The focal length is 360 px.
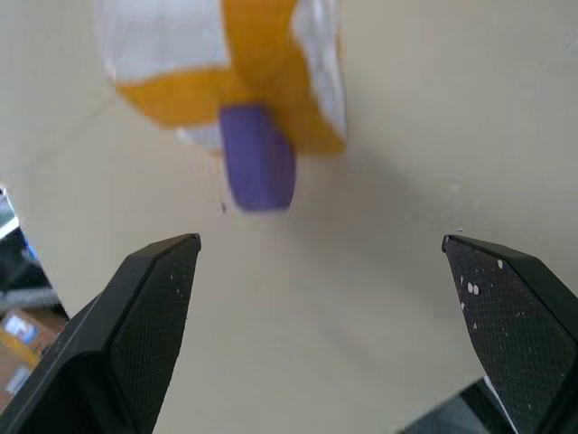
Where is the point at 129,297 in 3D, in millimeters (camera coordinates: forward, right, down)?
(65, -29, 14)

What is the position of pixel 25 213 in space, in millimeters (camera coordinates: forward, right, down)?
(379, -285, -7)

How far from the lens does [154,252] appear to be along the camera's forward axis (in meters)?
0.078

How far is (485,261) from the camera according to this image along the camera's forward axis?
83 millimetres

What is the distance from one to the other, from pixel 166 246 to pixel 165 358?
0.025m

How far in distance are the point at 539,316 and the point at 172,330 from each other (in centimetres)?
7.5

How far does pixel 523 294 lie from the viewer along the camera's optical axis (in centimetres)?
7.0

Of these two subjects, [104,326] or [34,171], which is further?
[34,171]

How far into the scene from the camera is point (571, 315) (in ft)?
0.204

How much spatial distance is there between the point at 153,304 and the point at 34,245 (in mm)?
395

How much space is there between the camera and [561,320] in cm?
6.1

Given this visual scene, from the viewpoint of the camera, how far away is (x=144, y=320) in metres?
0.068

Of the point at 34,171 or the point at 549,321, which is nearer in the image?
the point at 549,321

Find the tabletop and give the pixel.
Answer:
[361,235]

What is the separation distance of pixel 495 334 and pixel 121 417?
0.256ft

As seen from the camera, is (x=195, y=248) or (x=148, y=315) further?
(x=195, y=248)

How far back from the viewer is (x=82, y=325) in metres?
0.060

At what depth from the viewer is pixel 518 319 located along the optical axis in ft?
0.233
